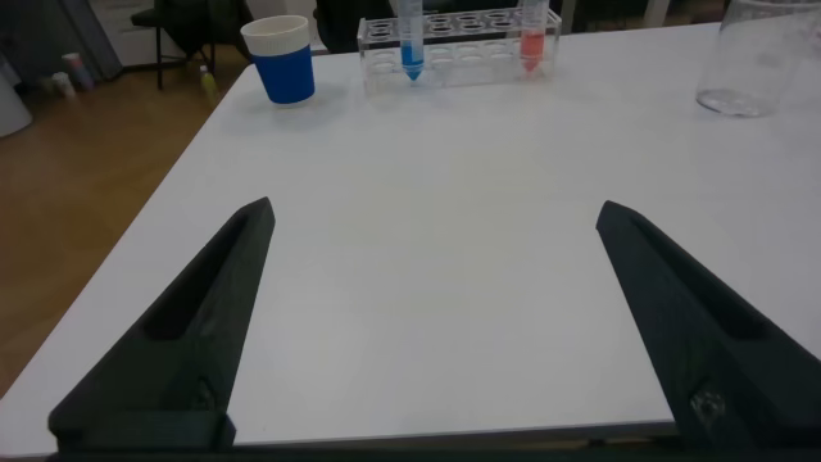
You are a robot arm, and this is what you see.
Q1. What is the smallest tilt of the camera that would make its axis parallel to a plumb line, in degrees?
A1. 47°

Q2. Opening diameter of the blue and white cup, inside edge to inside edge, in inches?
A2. 3 inches

